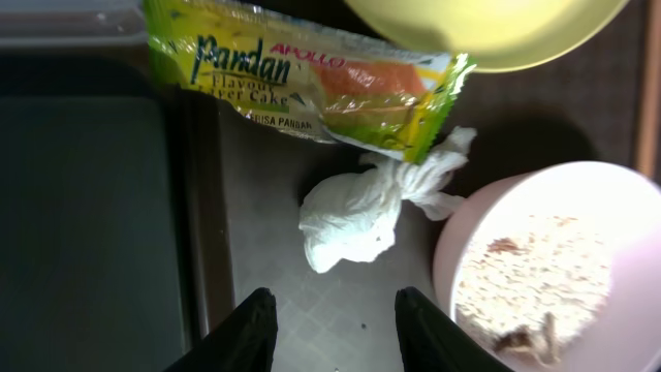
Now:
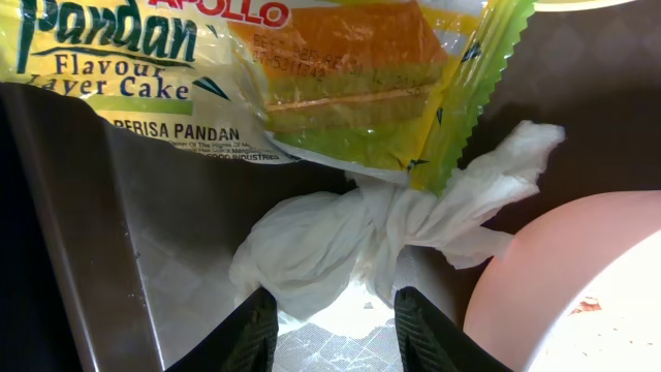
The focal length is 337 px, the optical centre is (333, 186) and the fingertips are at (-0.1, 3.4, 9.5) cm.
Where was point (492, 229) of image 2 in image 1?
[450, 195]
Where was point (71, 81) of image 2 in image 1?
[222, 90]
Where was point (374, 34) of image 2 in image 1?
[388, 77]
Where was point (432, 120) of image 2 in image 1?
[416, 124]
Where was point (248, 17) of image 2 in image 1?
[322, 62]
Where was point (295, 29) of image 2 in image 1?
[346, 70]
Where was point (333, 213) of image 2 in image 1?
[364, 177]
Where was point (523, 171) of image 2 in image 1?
[458, 150]
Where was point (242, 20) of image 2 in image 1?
[318, 63]
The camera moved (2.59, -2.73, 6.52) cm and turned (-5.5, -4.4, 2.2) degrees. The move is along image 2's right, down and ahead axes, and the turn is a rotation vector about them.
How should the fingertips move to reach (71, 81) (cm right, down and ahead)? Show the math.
In image 1: (222, 90)
Lens distortion: small
Corrected for the turn = (222, 90) rotated by (5.5, 4.4, -2.2) degrees = (243, 61)
Shift in x = 243 - 71 = 172 px
Pixels from centre = 243 - 333 = -90 px
Depth = (focal length × move right - pixels from centre × move ahead) / shift = (337 × 2.59 - (-90) × 6.52) / 172 = (872.83 - (-586.8)) / 172 = 1459.63 / 172 = 8.5 cm
Right of the camera = (x - centre x) × depth / focal length = (71 - 333) × 8.5 / 337 = -6.6 cm
Down from the camera = (y - centre y) × depth / focal length = (81 - 186) × 8.5 / 337 = -2.6 cm
Offset = (right, down, depth) - fingertips = (-6.6, -2.6, 8.5) - (-0.1, 3.4, 9.5) = (-6.5, -6.0, -1.0) cm
Between the fingers? no
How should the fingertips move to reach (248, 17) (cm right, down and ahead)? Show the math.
In image 1: (322, 62)
Lens distortion: small
Corrected for the turn = (322, 62) rotated by (5.5, 4.4, -2.2) degrees = (342, 24)
Shift in x = 342 - 248 = 94 px
Pixels from centre = 342 - 333 = 9 px
Depth = (focal length × move right - pixels from centre × move ahead) / shift = (337 × 2.59 - 9 × 6.52) / 94 = (872.83 - 58.68) / 94 = 814.15 / 94 = 8.7 cm
Right of the camera = (x - centre x) × depth / focal length = (248 - 333) × 8.7 / 337 = -2.2 cm
Down from the camera = (y - centre y) × depth / focal length = (17 - 186) × 8.7 / 337 = -4.4 cm
Offset = (right, down, depth) - fingertips = (-2.2, -4.4, 8.7) - (-0.1, 3.4, 9.5) = (-2.1, -7.8, -0.8) cm
Between the fingers? no
